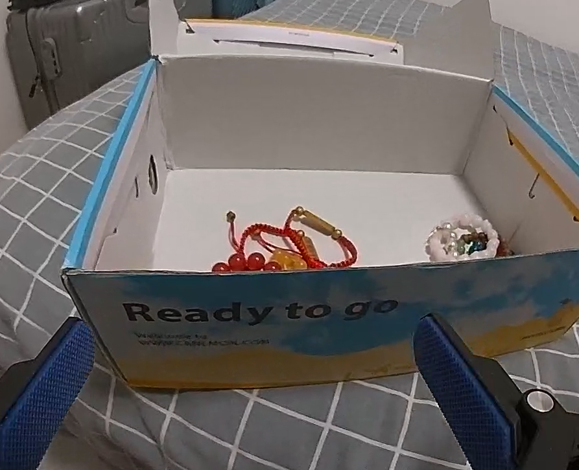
the open cardboard box at pixel (x=340, y=324) depth estimate: 0.19 metres
the spot at pixel (x=527, y=104)–the grey suitcase at pixel (x=85, y=37) distance: 0.85 metres
more distant: the spot at pixel (x=108, y=267) or the spot at pixel (x=220, y=404): the spot at pixel (x=220, y=404)
the spot at pixel (x=172, y=74) camera depth: 0.30 metres
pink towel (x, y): not in this picture
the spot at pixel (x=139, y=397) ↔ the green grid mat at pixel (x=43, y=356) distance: no green grid mat in this image
